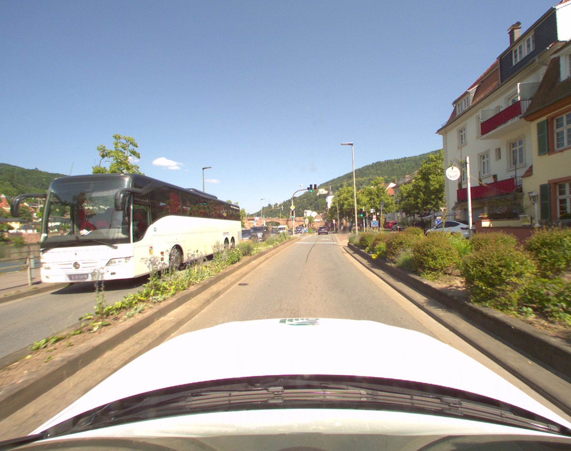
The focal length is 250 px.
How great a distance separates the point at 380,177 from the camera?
46479 mm

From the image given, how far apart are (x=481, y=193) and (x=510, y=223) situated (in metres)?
5.87

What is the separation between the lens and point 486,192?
15.9 metres

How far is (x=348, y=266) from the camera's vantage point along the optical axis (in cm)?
891

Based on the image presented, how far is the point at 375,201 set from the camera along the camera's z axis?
44200mm

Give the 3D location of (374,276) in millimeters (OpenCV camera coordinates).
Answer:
(2598, 1486, 7058)

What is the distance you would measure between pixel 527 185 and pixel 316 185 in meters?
17.0

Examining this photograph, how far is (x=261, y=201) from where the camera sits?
47.0 m

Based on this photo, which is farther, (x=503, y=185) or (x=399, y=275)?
(x=503, y=185)

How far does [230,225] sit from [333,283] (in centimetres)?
1103

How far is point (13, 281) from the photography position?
9.10 m

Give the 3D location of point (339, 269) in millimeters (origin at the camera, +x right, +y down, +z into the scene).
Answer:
(1877, 1509, 8432)

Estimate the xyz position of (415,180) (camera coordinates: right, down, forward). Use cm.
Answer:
(2089, -701, 3841)

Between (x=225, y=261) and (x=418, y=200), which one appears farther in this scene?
(x=418, y=200)

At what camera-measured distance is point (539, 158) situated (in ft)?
40.3

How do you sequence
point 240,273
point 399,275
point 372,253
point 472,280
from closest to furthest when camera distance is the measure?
point 472,280 → point 399,275 → point 240,273 → point 372,253

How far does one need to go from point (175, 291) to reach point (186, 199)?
24.3 feet

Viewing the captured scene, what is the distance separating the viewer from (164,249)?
8.53 m

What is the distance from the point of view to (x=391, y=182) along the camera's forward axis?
78319 millimetres

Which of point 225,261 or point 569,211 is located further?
point 569,211

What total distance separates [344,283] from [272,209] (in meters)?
42.5

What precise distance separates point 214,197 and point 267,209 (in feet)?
114

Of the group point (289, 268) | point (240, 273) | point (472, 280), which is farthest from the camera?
point (289, 268)
